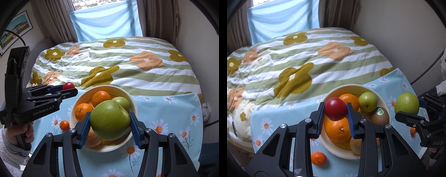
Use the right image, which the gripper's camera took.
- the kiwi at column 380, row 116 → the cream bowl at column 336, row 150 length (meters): 0.13
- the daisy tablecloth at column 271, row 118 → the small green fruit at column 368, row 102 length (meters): 0.27
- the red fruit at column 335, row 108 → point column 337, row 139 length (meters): 0.09
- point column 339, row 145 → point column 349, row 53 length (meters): 0.65
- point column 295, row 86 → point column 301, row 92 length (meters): 0.06
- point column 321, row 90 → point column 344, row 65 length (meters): 0.26
